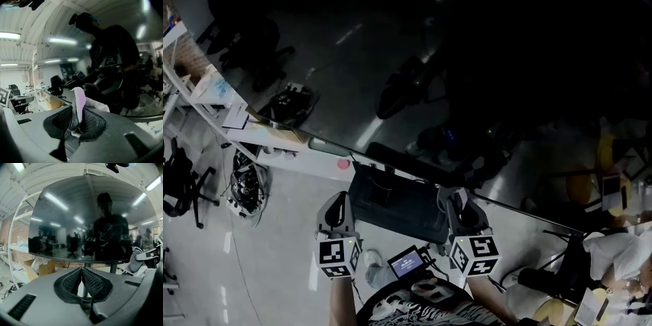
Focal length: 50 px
Operator: Give me the depth of the surface at (80, 110). Use centimetres. Reply in plain English.
Robot: Judging by eye, the surface at (80, 110) is 8.8 centimetres from the camera.
Operator: distance from camera to the surface at (62, 113)? Use centimetres. Reply in plain English.
Robot: The estimated depth of the surface at (62, 113) from the camera is 6.7 centimetres.
Operator: Next: depth of the surface at (36, 107) minus depth of the surface at (83, 114). Use centimetres. Reply in plain English.
Robot: From the camera, the surface at (36, 107) is more distant than the surface at (83, 114) by 153.9 centimetres.
Operator: Which is more close to camera, the surface at (48, 97) or the surface at (41, 103)? Reply in plain English.
Robot: Depth-wise, of the surface at (48, 97) and the surface at (41, 103), the nearer is the surface at (48, 97).
Operator: Tell me if the surface at (73, 114) is nearer to the camera than 4 centimetres.
Robot: No
Operator: what's the real distance the surface at (41, 103) to the surface at (36, 107)
Use centimetres. Reply in plain English.
Robot: Taking depth into account, the surface at (41, 103) and the surface at (36, 107) are 160.5 centimetres apart.
